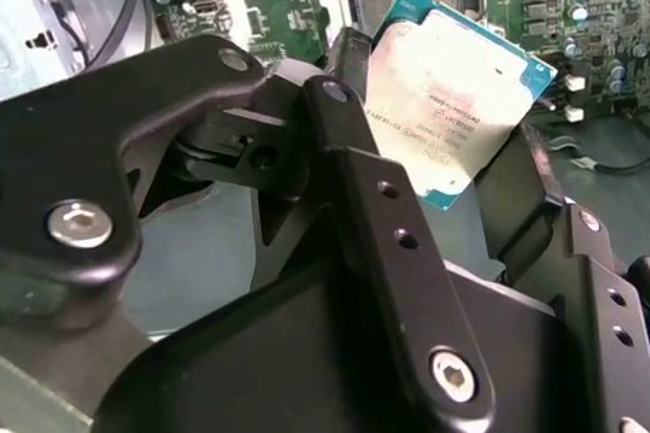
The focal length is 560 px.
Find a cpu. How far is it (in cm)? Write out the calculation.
Location: (450, 97)
Edge pixels: (370, 63), (504, 143)
Span in the image = √((504 − 370)² + (143 − 63)²) = 156 px
Actual span ≈ 4.3 cm
Depth = focal length × actual span / span in the image = 560 × 4.3 / 156 = 15.4 cm
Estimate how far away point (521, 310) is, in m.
0.092
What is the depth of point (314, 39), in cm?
32.4
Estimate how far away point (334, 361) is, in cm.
6.8
